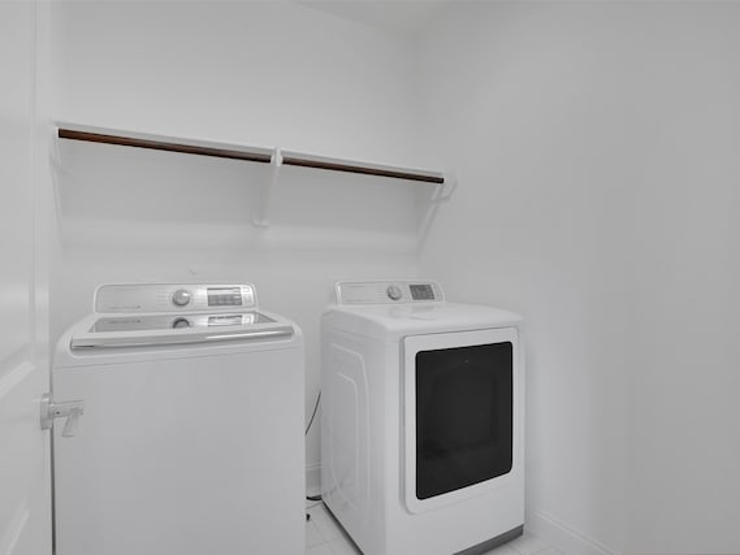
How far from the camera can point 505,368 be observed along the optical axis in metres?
1.85

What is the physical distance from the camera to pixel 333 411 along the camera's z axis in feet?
6.75

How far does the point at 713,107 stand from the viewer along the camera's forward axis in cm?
135

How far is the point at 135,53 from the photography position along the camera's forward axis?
211cm

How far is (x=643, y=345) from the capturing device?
154 centimetres

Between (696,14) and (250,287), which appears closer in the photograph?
(696,14)

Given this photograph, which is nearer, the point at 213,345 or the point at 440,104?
the point at 213,345

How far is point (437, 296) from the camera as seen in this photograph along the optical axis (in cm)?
244

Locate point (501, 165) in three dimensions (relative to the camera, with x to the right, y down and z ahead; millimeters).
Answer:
(670, -569, 2165)

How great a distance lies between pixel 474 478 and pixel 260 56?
93.9 inches

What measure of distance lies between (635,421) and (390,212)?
174cm

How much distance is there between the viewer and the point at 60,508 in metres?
1.26

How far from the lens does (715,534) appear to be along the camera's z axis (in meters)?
1.34

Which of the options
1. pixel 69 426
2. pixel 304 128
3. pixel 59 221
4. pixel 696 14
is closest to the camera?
pixel 69 426

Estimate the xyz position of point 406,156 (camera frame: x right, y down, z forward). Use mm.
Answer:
(242, -796, 2821)

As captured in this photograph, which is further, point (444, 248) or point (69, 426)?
point (444, 248)

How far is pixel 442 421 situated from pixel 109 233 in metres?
1.74

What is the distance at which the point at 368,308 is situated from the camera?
2.05m

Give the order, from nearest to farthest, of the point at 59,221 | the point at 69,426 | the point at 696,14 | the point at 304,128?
1. the point at 69,426
2. the point at 696,14
3. the point at 59,221
4. the point at 304,128

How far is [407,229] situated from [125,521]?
6.79 ft

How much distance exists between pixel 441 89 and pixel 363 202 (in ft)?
2.73

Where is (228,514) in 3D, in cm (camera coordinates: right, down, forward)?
(-47, 79, 145)

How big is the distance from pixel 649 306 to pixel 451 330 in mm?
717
